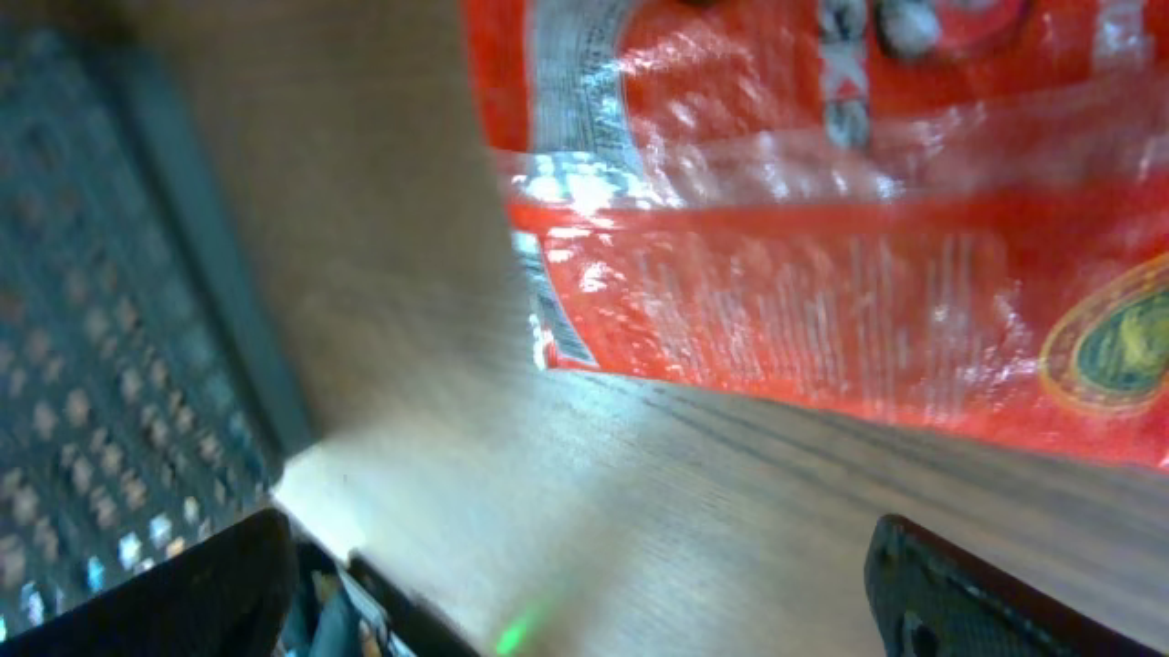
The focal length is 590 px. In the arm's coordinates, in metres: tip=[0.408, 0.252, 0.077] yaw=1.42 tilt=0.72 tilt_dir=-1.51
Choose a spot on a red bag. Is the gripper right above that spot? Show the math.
Red bag: pixel (837, 188)
Going straight down, the gripper lands at: (734, 391)
Gap right in the image: about 0.014 m
Gap up in the image: about 0.050 m
Image right, in the arm's axes = (cos(yaw), sin(yaw)) = (cos(1.42), sin(1.42)) = (0.150, 0.989)
Image up, in the arm's axes = (-sin(yaw), cos(yaw)) = (-0.989, 0.150)
Move = gap right * image right + gap up * image up = 0.014 * (0.150, 0.989) + 0.050 * (-0.989, 0.150) = (-0.047, 0.021) m
Goal = tip + move = (0.408, 0.252) + (-0.047, 0.021) = (0.361, 0.273) m
Length of the move = sqrt((-0.047)^2 + 0.021^2) = 0.051 m
Lined up (within 0.02 m)? 0.051 >= 0.02, so no
